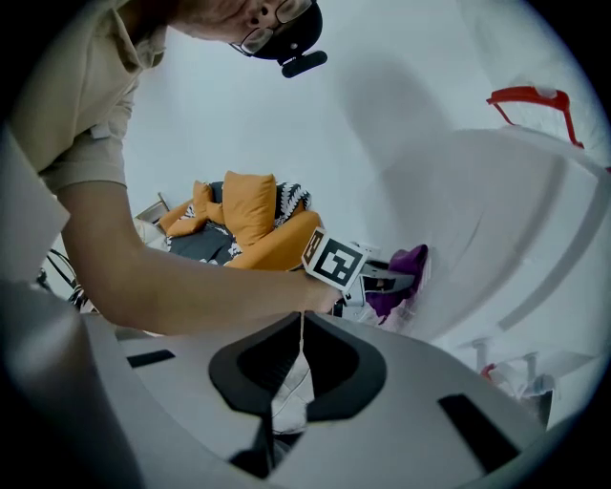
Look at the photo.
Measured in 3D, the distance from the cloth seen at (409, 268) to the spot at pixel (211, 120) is 1.208 metres.
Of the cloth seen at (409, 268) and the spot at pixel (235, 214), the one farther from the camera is the spot at pixel (235, 214).
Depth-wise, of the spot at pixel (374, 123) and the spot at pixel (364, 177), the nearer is the spot at pixel (374, 123).
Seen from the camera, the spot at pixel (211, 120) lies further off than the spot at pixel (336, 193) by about 0.187 metres.
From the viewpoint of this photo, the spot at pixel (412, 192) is 0.323 metres away.
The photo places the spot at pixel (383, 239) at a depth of 0.444 metres.
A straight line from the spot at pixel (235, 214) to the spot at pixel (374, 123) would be 0.580 metres long.
